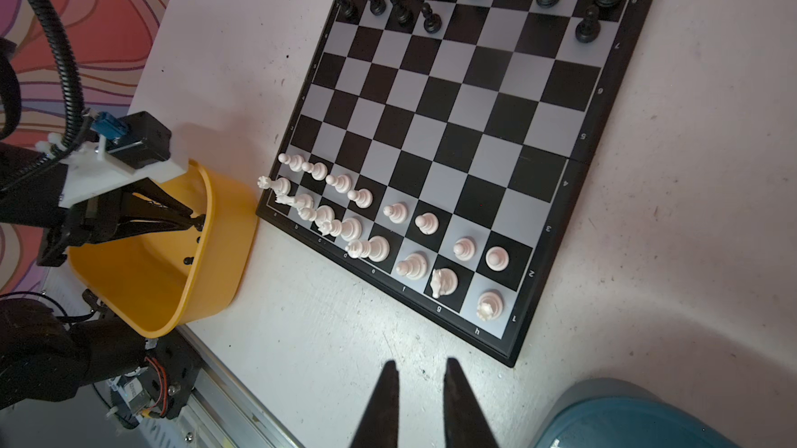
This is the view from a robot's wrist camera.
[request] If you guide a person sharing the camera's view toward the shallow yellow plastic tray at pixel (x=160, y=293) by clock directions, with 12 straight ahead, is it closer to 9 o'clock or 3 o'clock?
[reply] 9 o'clock
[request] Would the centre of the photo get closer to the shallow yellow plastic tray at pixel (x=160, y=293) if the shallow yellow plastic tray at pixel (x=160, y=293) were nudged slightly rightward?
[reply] Yes
